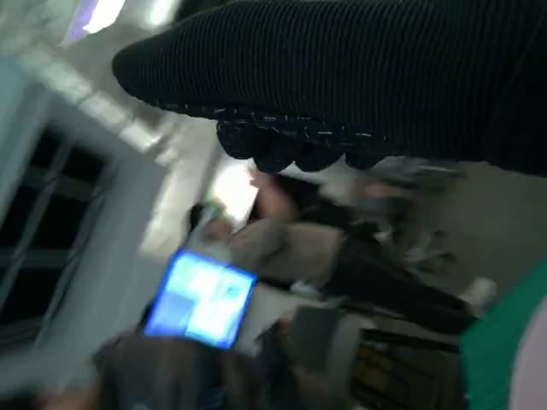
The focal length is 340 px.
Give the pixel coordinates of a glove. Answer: (359, 77)
